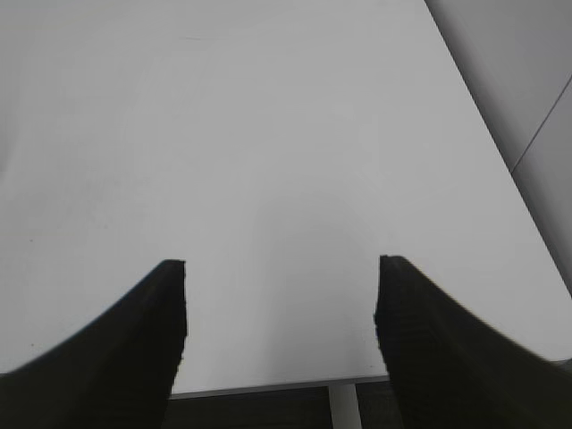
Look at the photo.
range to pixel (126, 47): 22.1 inches
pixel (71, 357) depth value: 2.9 inches
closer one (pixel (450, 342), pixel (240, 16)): pixel (450, 342)
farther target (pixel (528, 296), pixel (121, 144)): pixel (121, 144)
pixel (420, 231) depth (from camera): 16.1 inches
